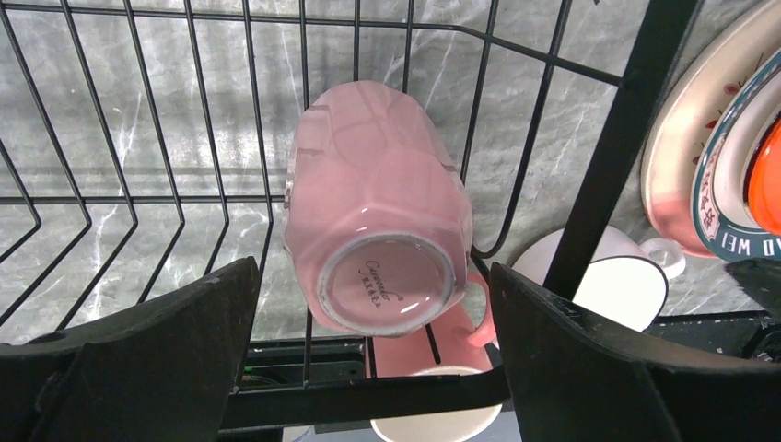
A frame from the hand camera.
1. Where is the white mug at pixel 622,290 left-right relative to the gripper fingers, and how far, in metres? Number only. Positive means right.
0.173
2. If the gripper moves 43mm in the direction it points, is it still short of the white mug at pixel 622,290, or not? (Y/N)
Y
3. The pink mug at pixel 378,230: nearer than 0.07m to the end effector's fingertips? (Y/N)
Y
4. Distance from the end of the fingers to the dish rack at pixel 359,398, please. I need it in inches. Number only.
1.9
